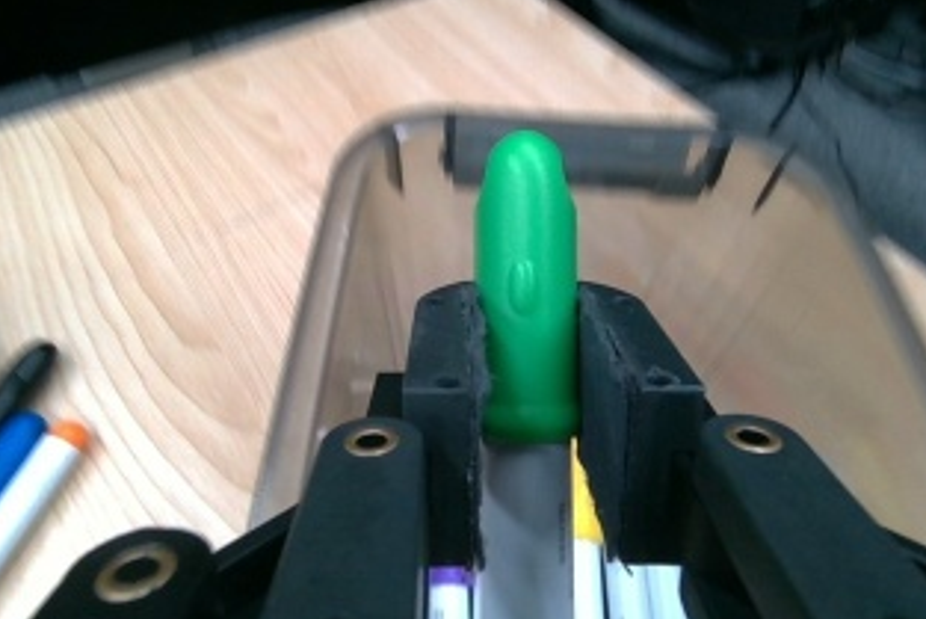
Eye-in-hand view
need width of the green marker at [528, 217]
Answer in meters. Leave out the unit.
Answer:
0.015
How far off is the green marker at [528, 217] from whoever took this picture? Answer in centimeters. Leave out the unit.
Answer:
10.3
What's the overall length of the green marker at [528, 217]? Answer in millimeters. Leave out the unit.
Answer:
53
